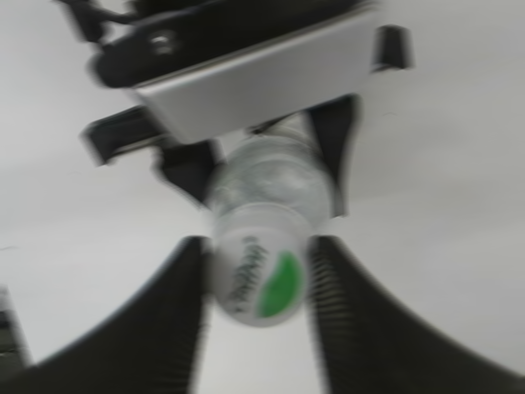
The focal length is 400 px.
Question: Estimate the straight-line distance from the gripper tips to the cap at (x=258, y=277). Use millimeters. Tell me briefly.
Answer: 5mm away.

